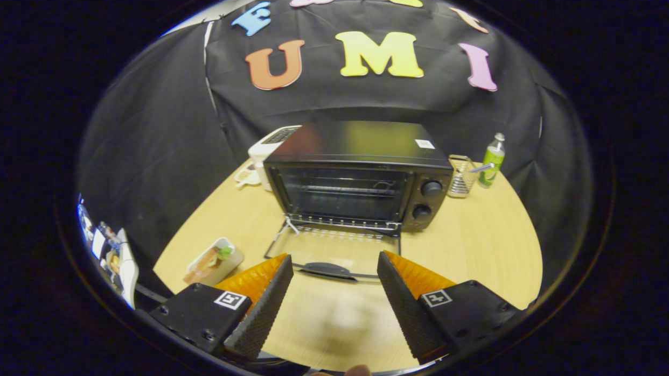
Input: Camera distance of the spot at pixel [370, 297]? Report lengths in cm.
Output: roughly 24.7cm
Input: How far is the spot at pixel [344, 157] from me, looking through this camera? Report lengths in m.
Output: roughly 0.281m
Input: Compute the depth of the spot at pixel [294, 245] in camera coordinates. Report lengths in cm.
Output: roughly 36.4cm
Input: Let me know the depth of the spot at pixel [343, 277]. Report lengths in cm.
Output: roughly 28.6cm
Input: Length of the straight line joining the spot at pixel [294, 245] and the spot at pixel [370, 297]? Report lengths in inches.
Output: roughly 8.3in
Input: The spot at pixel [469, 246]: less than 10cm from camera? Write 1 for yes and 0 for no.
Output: 0
